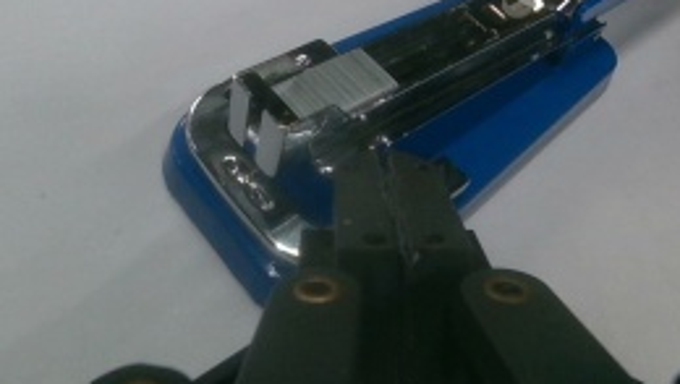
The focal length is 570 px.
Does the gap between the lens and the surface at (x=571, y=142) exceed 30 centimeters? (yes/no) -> No
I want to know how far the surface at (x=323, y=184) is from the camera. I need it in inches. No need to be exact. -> ~4 inches
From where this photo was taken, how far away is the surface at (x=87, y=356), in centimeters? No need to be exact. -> ~11 centimeters
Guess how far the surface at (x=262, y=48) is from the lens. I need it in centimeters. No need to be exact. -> ~16 centimeters
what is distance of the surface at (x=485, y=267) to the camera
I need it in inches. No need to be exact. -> ~3 inches
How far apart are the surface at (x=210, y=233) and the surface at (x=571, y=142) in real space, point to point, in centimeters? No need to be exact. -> ~11 centimeters
